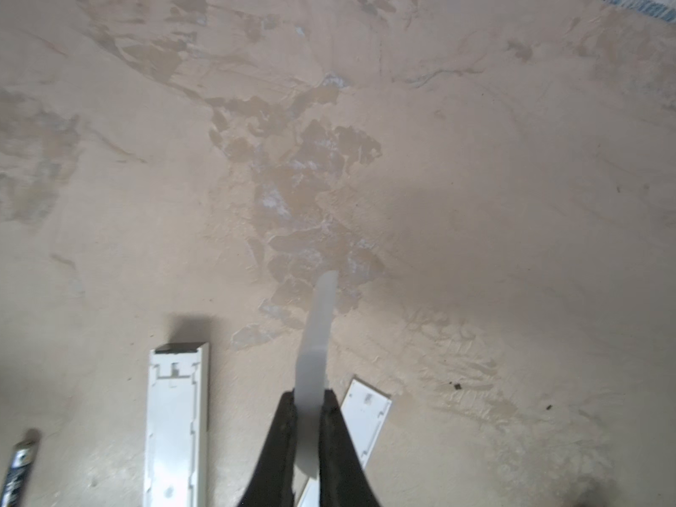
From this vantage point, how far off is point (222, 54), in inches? 8.2
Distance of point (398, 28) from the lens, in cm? 23.8
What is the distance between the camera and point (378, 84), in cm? 22.8
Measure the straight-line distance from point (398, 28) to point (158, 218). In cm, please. 23.4
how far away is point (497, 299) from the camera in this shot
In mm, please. 223
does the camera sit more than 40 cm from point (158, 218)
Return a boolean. False
